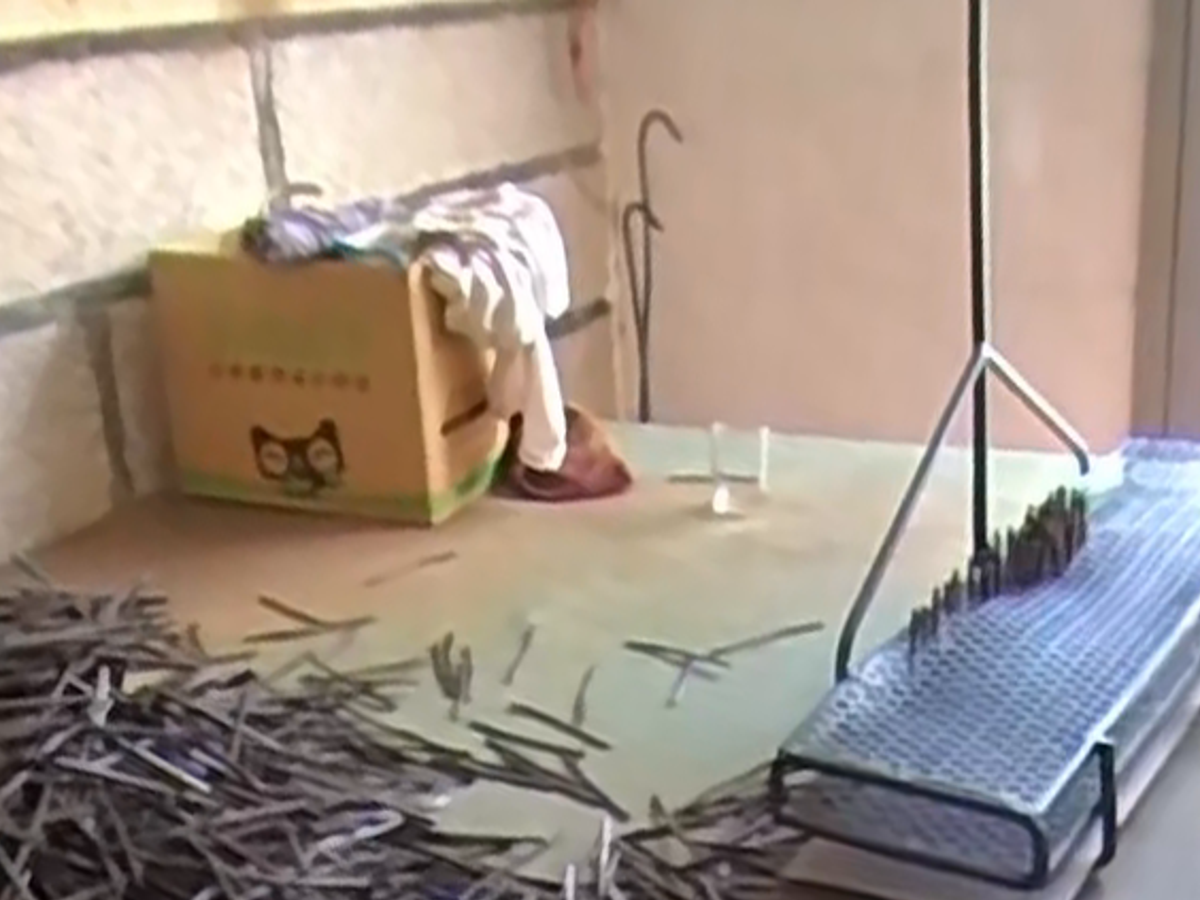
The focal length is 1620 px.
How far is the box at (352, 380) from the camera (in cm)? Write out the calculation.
Edge pixels: (167, 428), (511, 428)
Actual span ≈ 32.2 cm
Apparent span = 511 − 167 = 344 px
Distance from the camera = focal length × actual span ÷ apparent span = 1620 × 32.2 ÷ 344 = 151.6 cm
